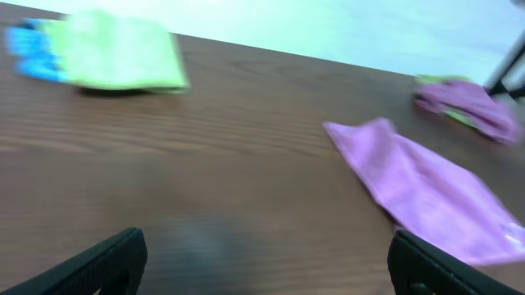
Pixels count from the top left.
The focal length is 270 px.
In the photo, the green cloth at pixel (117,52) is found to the left of the gripper.
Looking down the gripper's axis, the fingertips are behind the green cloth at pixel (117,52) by 11.3 inches.
